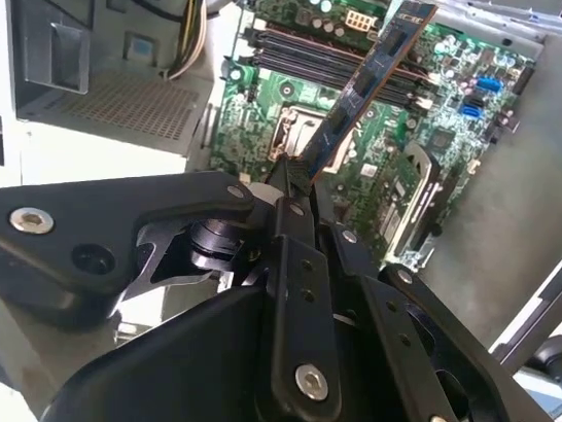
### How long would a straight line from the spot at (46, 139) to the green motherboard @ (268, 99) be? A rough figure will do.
Approximately 183 mm

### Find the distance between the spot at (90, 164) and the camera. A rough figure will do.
Approximately 210 mm

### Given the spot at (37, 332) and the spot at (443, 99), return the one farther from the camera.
The spot at (443, 99)

